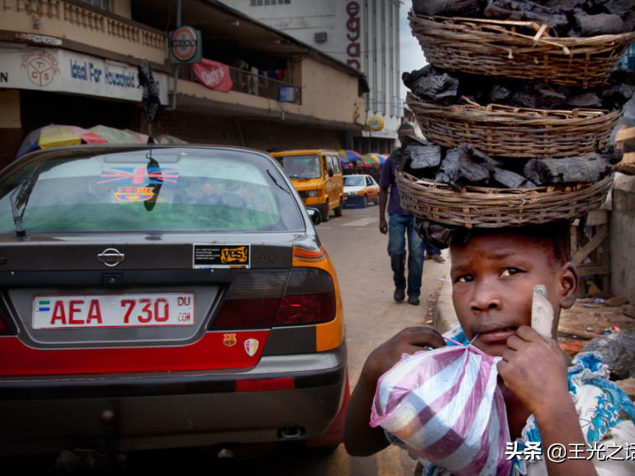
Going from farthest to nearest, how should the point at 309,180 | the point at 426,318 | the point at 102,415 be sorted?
the point at 309,180, the point at 426,318, the point at 102,415

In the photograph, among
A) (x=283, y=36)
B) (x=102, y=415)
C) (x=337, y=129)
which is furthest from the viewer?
(x=337, y=129)

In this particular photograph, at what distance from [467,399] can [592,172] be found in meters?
0.53

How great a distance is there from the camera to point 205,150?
3.21 metres

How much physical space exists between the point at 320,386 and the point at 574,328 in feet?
10.7

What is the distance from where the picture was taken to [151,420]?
2.21 meters

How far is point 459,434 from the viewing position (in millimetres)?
996

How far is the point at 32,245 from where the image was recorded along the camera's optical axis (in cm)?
220

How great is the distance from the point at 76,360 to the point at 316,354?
0.95 metres

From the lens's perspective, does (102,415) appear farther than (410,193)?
Yes

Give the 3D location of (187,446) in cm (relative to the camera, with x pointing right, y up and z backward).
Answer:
(-52, -83, -228)

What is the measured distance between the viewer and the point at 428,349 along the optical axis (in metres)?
1.33

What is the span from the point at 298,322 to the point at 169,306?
523 mm

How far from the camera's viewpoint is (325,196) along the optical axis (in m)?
16.9

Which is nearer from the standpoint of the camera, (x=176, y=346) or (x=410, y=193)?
(x=410, y=193)

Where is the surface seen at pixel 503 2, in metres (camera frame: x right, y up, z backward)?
(0.38, 0.49, -1.21)

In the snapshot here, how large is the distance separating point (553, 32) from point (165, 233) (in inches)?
67.3

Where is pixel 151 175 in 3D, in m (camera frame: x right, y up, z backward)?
(-0.84, 0.32, -2.90)

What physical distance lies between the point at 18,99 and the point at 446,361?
13755 mm

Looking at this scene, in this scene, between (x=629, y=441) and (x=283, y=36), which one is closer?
(x=629, y=441)

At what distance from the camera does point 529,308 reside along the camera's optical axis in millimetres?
1184

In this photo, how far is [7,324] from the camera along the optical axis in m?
2.17

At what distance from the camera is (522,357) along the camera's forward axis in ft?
3.43
